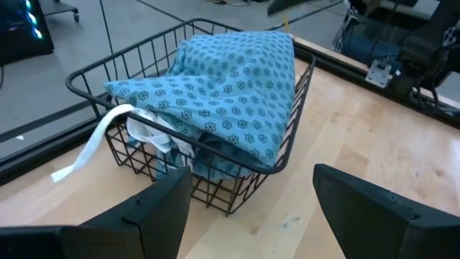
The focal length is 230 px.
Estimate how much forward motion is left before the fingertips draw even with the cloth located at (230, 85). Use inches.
6.2
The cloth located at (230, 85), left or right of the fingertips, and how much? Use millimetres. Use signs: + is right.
-12
